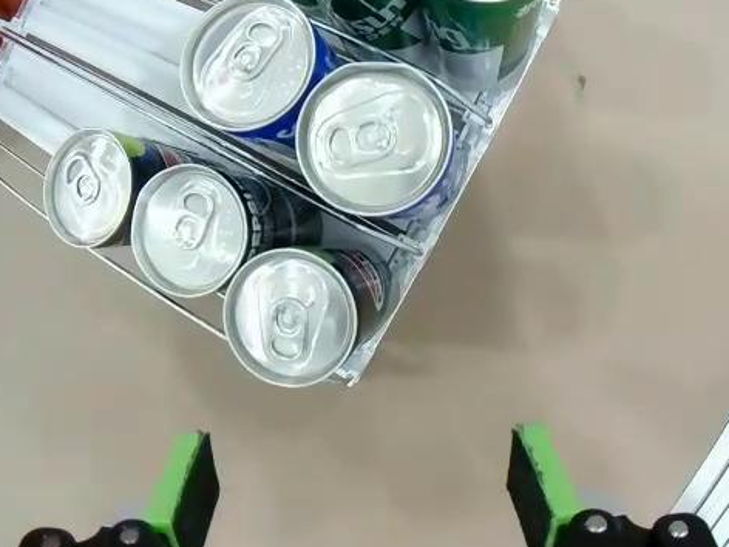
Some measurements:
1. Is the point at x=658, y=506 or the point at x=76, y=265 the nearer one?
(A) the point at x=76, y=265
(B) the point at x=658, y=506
B
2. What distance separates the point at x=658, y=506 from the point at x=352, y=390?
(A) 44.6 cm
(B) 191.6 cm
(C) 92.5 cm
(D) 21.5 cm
D
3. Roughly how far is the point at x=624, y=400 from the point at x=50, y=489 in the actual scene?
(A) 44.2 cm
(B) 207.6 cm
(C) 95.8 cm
A
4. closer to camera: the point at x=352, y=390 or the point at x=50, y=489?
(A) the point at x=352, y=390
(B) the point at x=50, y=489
A
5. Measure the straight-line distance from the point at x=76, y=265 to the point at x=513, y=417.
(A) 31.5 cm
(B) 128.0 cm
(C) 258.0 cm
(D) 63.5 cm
A
